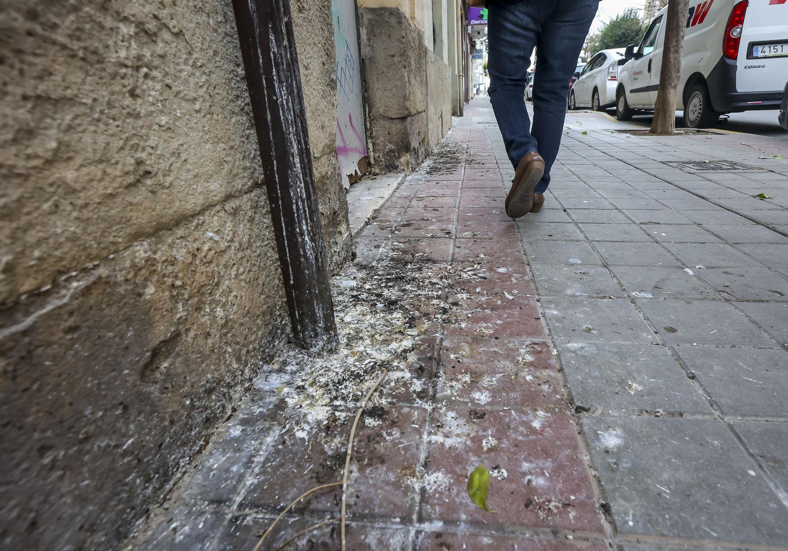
**At what distance from the camera does the brown leather shoe located at (524, 184) appear?
A: 4.5 ft B: 7.1 ft**
B

**Are the camera and the metal drain grate separated by more than 20 ft?
A: No B: Yes**
A

**What is the direct line distance between the brown leather shoe located at (524, 184) and the metal drain grate located at (708, 165)?
A: 6.5 ft B: 10.2 ft**
A

**The grey paving tile located at (629, 379) closer than pixel (11, 243)?
A: No B: Yes**
A

**Taking depth into account, what's the distance between the red paving tile located at (328, 461) and the grey paving tile located at (629, 379)?
A: 1.3 ft B: 2.5 ft**
B

**The red paving tile located at (328, 461) — depth?
A: 2.2 ft B: 3.8 ft**
B

**Depth reading at pixel (186, 458)?
A: 9.7 ft B: 6.1 ft C: 2.4 ft D: 3.8 ft**
D

